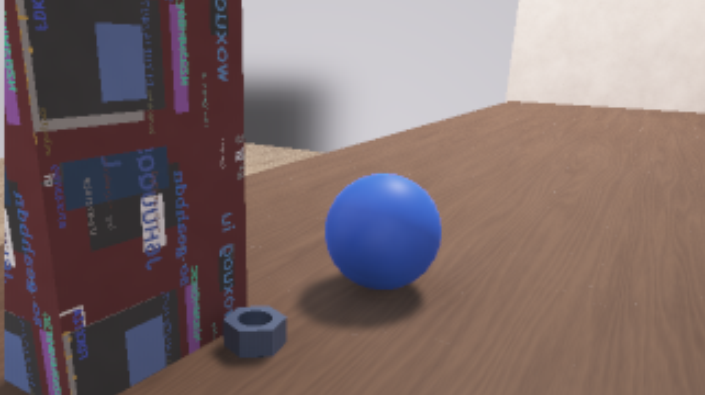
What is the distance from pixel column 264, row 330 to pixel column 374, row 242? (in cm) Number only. 8.0
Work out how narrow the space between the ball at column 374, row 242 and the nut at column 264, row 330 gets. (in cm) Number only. 5.6
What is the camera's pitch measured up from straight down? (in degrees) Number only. 76
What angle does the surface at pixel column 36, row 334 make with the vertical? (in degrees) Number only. 0
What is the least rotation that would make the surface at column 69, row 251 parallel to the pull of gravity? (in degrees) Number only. 0
